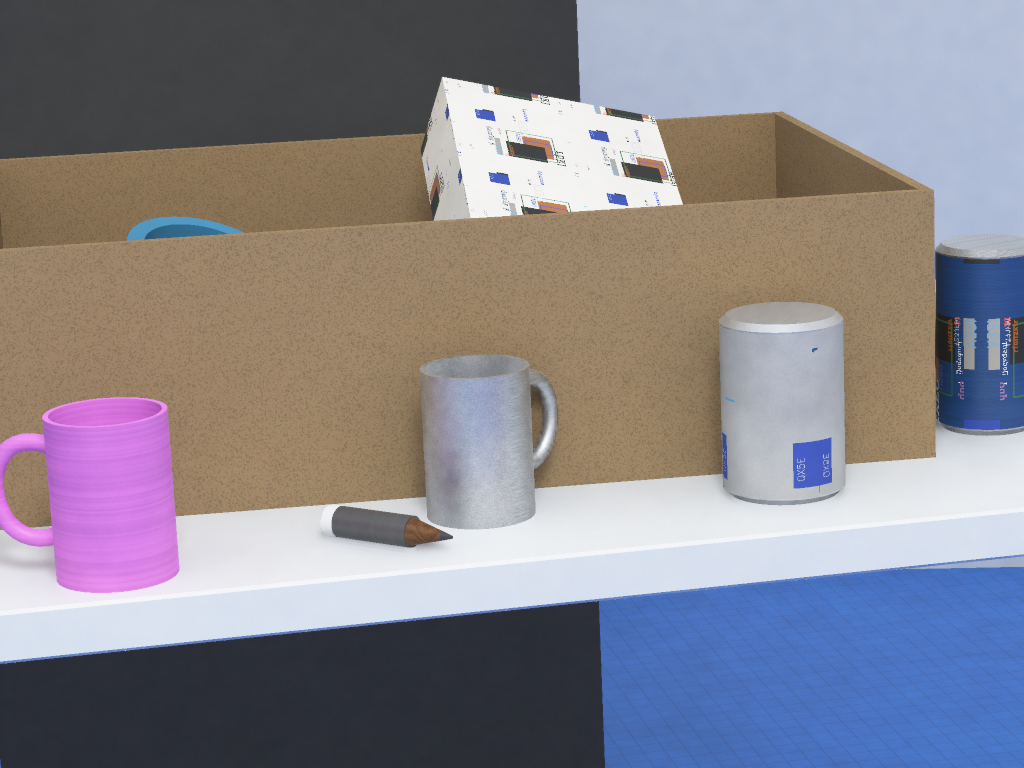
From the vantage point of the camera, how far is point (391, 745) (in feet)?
10.802

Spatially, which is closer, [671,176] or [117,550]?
[117,550]

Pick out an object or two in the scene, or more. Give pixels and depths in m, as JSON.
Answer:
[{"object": "marker", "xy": [378, 526], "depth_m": 1.498}, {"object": "can", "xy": [980, 334], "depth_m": 1.668}]

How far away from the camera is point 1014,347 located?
65.78 inches

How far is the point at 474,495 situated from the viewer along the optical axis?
4.999 feet

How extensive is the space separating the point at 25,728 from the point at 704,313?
180.7 cm

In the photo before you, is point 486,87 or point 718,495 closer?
point 718,495

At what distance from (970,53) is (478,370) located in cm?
260.9

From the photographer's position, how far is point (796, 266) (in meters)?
1.601

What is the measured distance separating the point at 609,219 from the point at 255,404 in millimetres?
242

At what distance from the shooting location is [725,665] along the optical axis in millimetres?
3811

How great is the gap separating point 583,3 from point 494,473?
2.609 meters

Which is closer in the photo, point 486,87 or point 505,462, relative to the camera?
point 505,462

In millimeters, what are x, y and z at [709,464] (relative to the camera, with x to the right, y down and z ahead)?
(123, 50, 1622)

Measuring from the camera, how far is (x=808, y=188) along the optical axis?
6.200ft

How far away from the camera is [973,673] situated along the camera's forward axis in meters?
3.733

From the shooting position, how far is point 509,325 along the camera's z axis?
5.199ft

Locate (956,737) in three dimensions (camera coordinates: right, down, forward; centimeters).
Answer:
(59.6, 47.4, 349.4)
